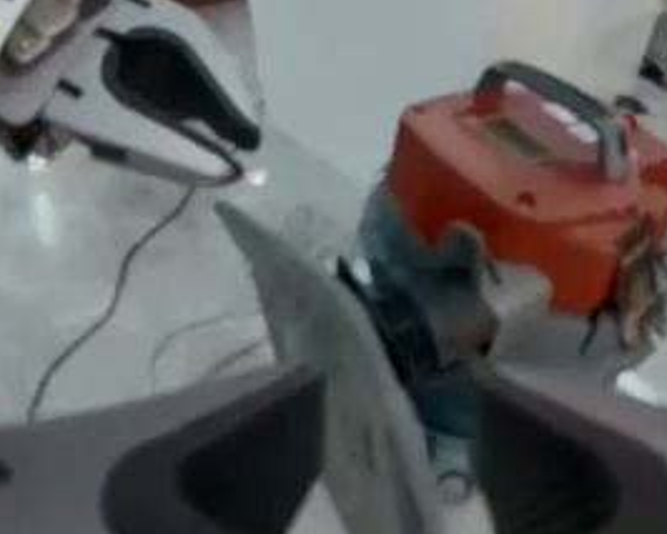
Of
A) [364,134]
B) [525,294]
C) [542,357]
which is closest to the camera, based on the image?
[525,294]

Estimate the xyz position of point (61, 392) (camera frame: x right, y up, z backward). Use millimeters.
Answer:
(-473, -233, -605)

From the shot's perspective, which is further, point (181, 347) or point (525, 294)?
point (181, 347)

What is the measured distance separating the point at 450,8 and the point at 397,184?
354 mm

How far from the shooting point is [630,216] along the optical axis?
0.202 metres

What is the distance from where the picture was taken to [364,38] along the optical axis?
0.597 meters

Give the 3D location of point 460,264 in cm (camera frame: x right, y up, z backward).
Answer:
(7.2, 0.0, -20.9)

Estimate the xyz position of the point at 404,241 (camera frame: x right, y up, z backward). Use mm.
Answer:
(53, 18, -279)

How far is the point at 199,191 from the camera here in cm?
91.1

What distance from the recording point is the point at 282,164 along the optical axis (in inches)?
38.06

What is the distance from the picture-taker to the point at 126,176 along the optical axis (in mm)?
966

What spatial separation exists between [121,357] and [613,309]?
2.357 ft

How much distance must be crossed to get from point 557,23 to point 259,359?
2.409ft

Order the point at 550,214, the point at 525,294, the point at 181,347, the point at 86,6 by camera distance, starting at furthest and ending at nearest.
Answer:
the point at 181,347 > the point at 525,294 > the point at 550,214 > the point at 86,6

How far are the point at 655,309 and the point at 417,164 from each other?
0.219m

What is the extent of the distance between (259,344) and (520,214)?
1.776 ft

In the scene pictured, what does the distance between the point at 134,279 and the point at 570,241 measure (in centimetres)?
78.2

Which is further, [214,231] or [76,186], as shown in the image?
[76,186]

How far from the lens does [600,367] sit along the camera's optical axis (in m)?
0.247

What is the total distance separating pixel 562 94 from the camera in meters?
0.210

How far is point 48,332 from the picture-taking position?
2.229 feet

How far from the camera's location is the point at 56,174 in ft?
3.276
